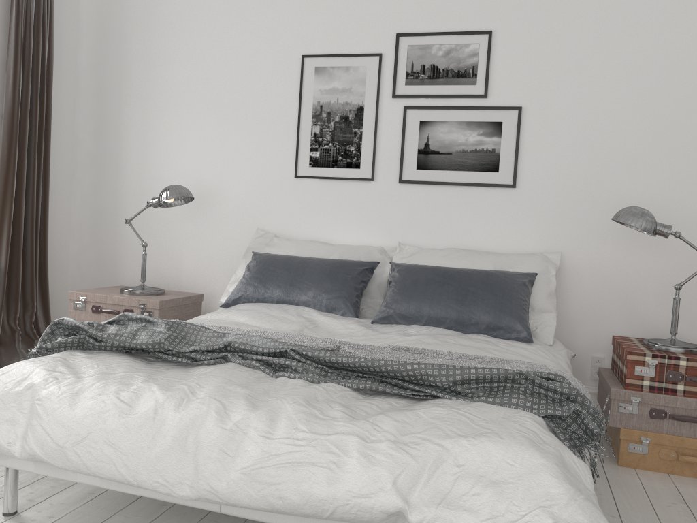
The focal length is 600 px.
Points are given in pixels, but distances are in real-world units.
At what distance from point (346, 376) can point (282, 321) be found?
1083 millimetres

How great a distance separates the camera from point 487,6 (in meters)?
3.67

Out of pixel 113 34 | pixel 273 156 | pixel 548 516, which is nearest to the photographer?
pixel 548 516

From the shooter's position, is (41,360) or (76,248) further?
(76,248)

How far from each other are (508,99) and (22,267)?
335 centimetres

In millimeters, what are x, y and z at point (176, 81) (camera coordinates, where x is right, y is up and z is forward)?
(-1220, 1277, 4283)

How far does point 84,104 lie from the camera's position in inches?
177

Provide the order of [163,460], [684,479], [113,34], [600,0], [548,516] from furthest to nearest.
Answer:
[113,34], [600,0], [684,479], [163,460], [548,516]

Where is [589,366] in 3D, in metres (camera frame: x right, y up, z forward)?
(1.42, -0.62, 3.57)

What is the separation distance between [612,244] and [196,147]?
2804mm

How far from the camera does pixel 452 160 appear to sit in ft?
12.3

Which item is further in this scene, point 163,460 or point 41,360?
point 41,360

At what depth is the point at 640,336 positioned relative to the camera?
11.4 ft

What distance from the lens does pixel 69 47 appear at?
4.43 m

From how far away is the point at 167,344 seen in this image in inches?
86.8

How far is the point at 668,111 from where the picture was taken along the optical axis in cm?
341

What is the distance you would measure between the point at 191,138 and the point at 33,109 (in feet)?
3.37

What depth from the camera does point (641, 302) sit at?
3.48 meters

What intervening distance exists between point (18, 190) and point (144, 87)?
1.12m

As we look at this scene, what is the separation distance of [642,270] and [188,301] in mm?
2752

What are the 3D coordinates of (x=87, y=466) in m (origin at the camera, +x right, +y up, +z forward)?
(-0.75, -0.59, 1.73)

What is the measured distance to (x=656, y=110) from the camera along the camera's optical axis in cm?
342

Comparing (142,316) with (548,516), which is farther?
(142,316)
